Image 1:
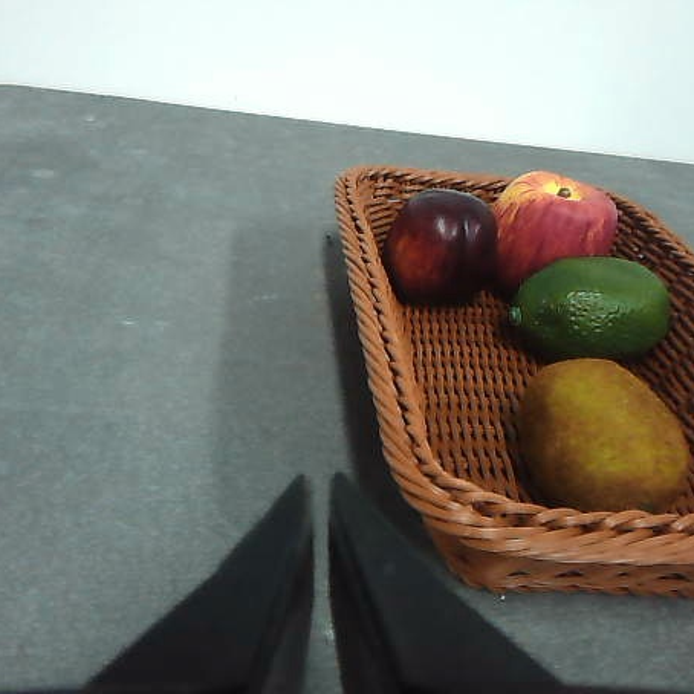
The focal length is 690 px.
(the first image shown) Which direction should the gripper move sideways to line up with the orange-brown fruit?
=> Right
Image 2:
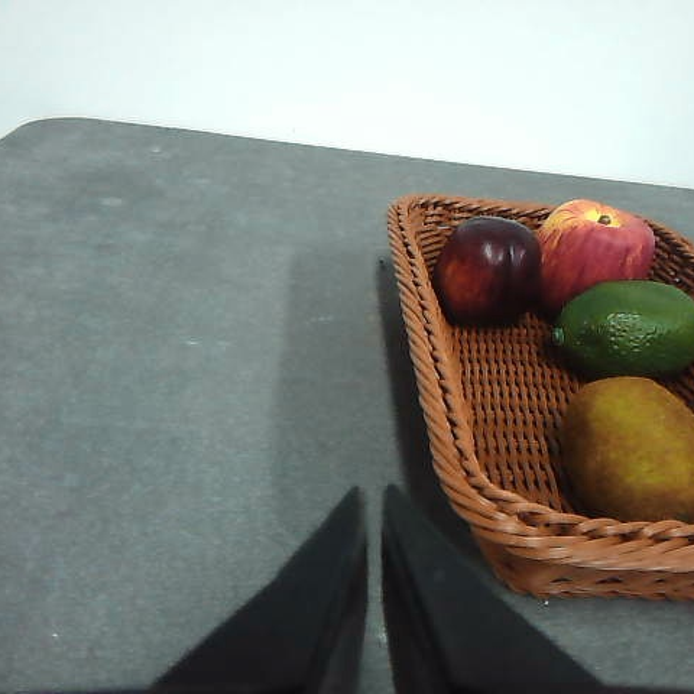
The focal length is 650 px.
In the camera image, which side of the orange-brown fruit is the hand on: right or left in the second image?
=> Left
